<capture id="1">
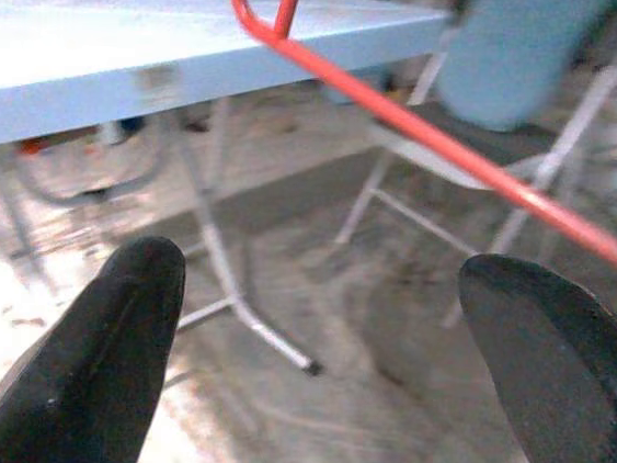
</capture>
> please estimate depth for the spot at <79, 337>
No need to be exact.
Maybe 63 mm.
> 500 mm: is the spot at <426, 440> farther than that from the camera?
Yes
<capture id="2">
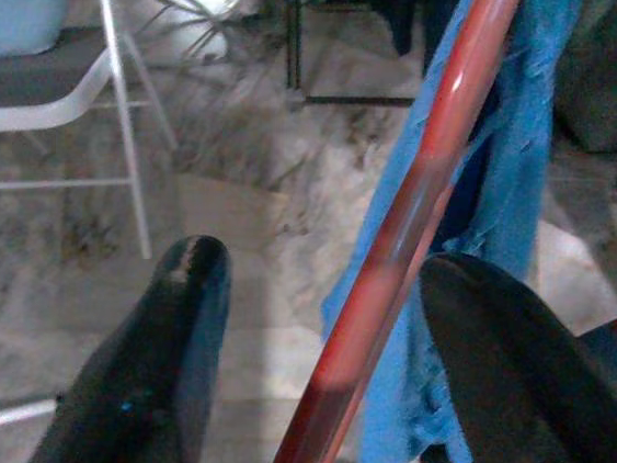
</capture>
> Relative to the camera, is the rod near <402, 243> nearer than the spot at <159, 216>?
Yes
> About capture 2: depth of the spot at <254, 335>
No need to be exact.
Around 880 mm.
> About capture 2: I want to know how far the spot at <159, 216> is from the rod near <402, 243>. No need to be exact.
Best guess: 1059 mm.
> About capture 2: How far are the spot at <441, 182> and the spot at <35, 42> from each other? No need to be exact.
Roughly 1007 mm.
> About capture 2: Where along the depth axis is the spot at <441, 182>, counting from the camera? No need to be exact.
Approximately 114 mm.
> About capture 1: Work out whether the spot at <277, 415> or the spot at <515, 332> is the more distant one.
The spot at <277, 415> sits farther back.
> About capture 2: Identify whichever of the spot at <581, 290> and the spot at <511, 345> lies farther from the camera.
The farther one is the spot at <581, 290>.
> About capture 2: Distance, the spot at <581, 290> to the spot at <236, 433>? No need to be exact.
Just about 752 mm.
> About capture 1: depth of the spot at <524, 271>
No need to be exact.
Maybe 87 mm.
